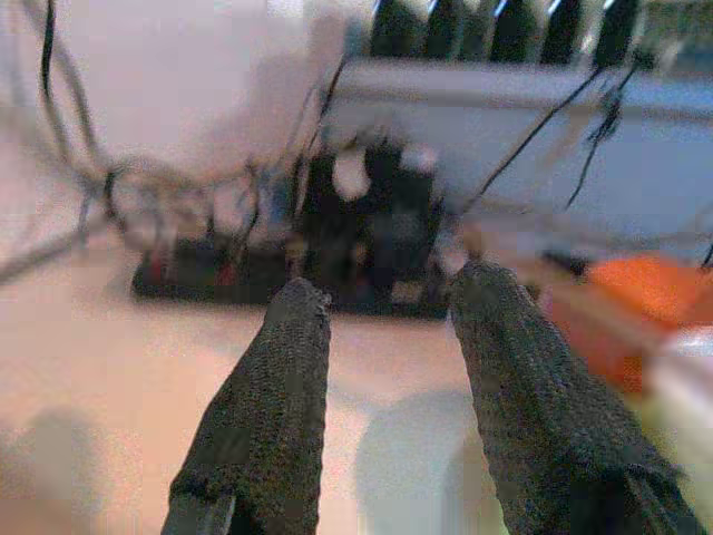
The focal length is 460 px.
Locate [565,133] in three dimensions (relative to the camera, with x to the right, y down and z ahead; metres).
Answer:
(0.254, -0.168, 0.546)

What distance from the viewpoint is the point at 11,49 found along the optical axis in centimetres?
34.2

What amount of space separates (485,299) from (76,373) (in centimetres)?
25.6

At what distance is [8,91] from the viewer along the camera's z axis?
0.35 metres

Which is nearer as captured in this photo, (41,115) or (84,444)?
(84,444)

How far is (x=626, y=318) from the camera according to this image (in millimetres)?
293

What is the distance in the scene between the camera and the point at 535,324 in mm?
73

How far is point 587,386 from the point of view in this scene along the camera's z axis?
6.2cm

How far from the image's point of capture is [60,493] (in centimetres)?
17.8

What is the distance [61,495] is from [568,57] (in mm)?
673

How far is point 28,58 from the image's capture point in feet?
1.15

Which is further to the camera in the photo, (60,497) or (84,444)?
(84,444)

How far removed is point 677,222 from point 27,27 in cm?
64.9

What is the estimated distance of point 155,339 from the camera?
0.30 metres

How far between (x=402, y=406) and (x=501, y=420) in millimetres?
192

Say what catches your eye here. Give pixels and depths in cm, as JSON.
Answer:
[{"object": "power strip", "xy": [280, 262], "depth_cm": 38.2}]

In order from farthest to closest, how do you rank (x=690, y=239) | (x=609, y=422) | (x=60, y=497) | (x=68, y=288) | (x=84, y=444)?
(x=690, y=239), (x=68, y=288), (x=84, y=444), (x=60, y=497), (x=609, y=422)

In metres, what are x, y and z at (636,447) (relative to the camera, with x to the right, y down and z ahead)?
(0.035, 0.022, 0.056)
